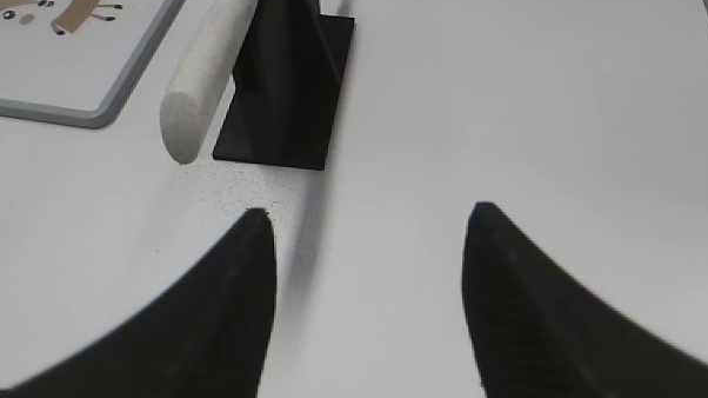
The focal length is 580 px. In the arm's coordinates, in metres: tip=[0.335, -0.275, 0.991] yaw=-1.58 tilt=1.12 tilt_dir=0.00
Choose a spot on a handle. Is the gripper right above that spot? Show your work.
Handle: pixel (202, 75)
Where the gripper would land: below the picture
Gap right in the picture ≈ -0.072 m
Gap up in the picture ≈ 0.124 m
Picture right, in the arm's axes = (cos(yaw), sin(yaw)) = (cos(-1.58), sin(-1.58)) = (-0.009, -1.000)
Picture up, in the arm's axes = (-sin(yaw), cos(yaw)) = (1.000, -0.009)
Move = gap right × picture right + gap up × picture up = -0.072 × (-0.009, -1.000) + 0.124 × (1.000, -0.009) = (0.125, 0.071) m
Goal = tip + move = (0.335, -0.275) + (0.125, 0.071) = (0.460, -0.204) m
Length of the move = √(0.125² + 0.071²) = 0.144 m
Lined up (within 0.02 m)? 0.144 ≥ 0.02, so no
